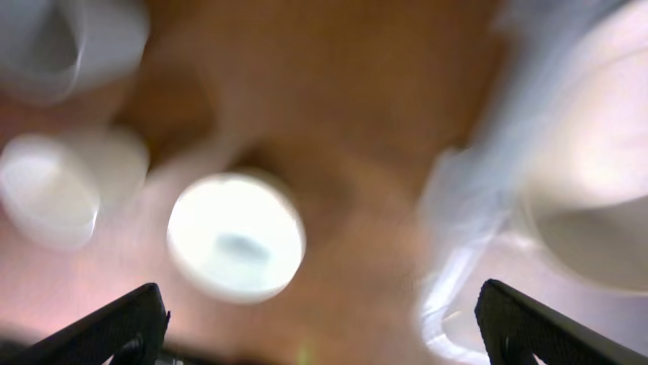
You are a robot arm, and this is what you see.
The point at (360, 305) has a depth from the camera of 35.8 cm.
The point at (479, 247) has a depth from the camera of 31.8 cm.
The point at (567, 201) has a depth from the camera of 26.5 cm.
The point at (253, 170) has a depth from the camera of 31.1 cm.
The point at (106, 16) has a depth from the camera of 24.5 cm.
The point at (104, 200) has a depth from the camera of 26.7 cm.
